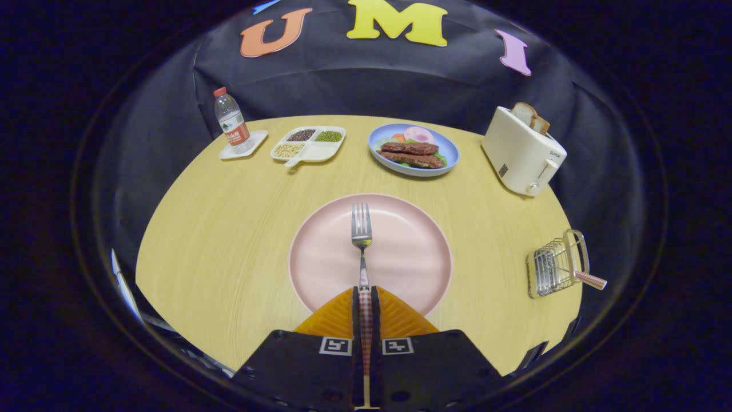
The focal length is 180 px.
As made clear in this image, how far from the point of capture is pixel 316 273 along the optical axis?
21.5 cm

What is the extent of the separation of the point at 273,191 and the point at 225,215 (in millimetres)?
117

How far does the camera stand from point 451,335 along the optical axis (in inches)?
2.43

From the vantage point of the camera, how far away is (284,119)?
538mm

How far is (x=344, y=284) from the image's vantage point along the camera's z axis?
0.684ft

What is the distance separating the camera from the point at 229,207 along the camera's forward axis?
11.31 inches

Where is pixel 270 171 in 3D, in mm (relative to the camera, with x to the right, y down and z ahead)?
(-223, -98, 355)

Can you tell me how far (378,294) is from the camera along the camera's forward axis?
12.9 centimetres

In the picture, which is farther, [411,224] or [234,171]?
[234,171]

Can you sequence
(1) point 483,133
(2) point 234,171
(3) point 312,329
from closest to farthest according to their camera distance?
(3) point 312,329 < (2) point 234,171 < (1) point 483,133

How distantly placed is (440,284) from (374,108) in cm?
67.7

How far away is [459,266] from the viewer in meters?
0.232

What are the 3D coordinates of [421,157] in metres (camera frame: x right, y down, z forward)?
(0.100, -0.121, 0.345)

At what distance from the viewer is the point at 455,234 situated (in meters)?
0.270

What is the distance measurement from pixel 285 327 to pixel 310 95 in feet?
2.557

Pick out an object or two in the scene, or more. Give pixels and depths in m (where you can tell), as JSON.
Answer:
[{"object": "fork", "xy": [361, 232], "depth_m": 0.191}, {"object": "pink plate", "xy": [320, 252], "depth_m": 0.235}, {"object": "wire cutlery holder", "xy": [557, 264]}]

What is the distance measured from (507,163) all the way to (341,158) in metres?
0.388

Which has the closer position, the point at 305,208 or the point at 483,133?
the point at 305,208
